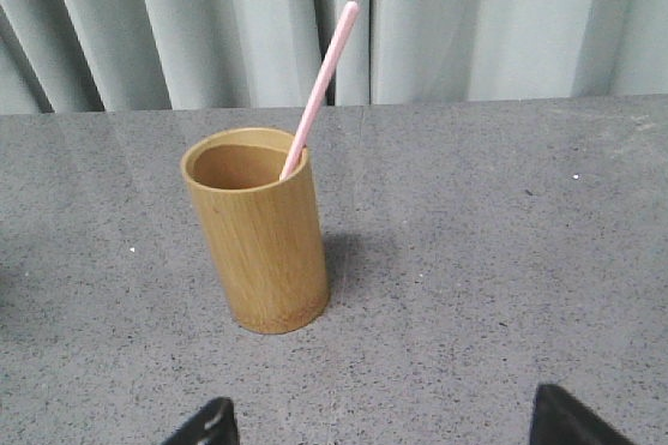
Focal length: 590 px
(1) Width across the tall tan bamboo cup at (x=259, y=221), please. Give it in cm.
Solution: approximately 7.4 centimeters
(2) I'd like the real length of the tall tan bamboo cup at (x=259, y=221), please. Give it in cm.
Solution: approximately 14.7 centimeters
